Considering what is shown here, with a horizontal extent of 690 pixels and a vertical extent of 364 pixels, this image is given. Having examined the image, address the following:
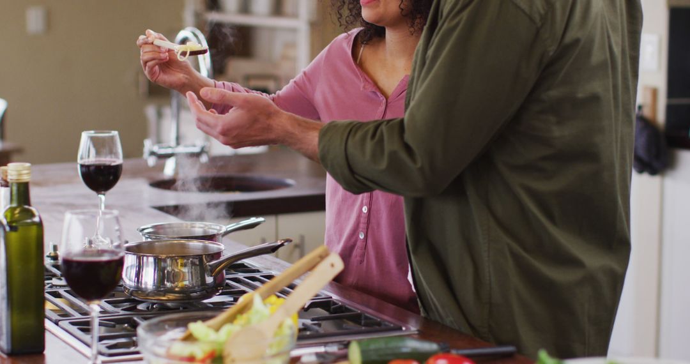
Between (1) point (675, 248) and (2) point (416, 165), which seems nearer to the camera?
(2) point (416, 165)

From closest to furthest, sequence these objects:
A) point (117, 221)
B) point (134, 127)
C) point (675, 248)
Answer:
point (117, 221)
point (675, 248)
point (134, 127)

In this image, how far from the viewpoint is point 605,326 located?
1466mm

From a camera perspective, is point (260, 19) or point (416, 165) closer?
point (416, 165)

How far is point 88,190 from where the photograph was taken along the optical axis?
2684mm

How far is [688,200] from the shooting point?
3.20 meters

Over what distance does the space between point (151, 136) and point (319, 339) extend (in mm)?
4956

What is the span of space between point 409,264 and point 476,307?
238mm

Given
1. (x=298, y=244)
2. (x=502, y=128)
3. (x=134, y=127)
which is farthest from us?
(x=134, y=127)

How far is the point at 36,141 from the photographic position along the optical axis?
5824 mm

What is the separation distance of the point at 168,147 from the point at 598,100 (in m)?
1.82

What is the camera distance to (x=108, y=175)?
69.4 inches

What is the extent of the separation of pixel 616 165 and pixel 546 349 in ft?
1.07

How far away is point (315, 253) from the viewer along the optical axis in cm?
107

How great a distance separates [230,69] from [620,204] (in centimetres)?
418

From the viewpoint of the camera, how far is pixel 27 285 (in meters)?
1.16

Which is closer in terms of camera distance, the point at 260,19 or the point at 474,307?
the point at 474,307

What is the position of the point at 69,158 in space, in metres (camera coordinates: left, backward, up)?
(1.90, -5.92, 0.16)

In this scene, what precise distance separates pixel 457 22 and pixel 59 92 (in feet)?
16.6

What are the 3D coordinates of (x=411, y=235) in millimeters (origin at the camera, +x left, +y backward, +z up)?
(-110, -1432, -90)

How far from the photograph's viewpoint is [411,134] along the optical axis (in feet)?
4.15

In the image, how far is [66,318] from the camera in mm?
1337

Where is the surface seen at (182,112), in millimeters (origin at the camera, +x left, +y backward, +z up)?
(1034, -5453, 441)
